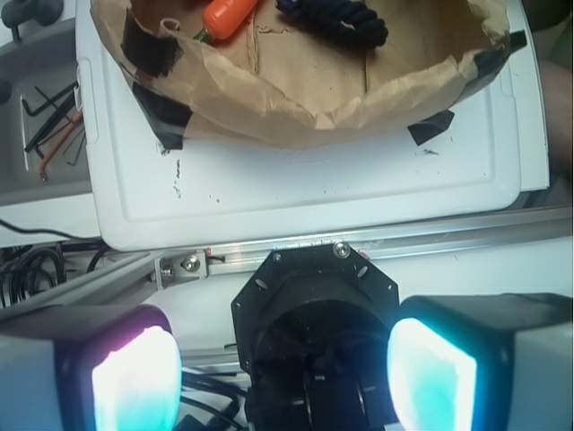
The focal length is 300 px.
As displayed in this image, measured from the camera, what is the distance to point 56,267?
0.361m

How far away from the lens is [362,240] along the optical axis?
29.1cm

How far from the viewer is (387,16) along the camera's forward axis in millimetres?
254

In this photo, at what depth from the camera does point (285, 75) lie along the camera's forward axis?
0.264 m

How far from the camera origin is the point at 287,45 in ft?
0.864

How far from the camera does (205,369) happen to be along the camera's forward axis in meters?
0.317

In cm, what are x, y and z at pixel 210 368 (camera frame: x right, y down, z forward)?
(-6.8, 16.2, 31.7)

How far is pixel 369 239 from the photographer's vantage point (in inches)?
11.45

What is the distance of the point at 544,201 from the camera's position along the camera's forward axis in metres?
0.283

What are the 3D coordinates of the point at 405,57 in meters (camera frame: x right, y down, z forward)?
(0.118, -0.143, 0.252)

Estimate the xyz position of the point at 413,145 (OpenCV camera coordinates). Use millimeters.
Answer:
(137, -72, 282)

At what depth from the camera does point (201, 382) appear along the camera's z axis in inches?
12.47

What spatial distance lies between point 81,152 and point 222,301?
342 mm

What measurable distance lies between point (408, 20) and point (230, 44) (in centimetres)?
15.9
